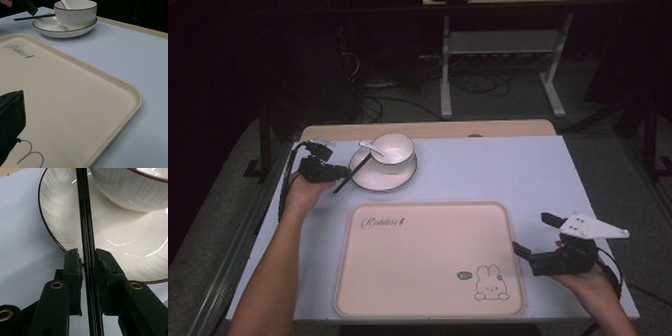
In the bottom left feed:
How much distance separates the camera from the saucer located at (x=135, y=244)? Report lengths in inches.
7 in.
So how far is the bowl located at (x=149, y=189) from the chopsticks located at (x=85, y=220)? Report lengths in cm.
5 cm.
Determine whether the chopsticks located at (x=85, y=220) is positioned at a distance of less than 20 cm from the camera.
Yes.
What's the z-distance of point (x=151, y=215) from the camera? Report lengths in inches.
7 in.
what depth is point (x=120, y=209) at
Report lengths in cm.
18 cm.
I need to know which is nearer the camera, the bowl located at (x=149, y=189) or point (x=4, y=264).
The bowl located at (x=149, y=189).
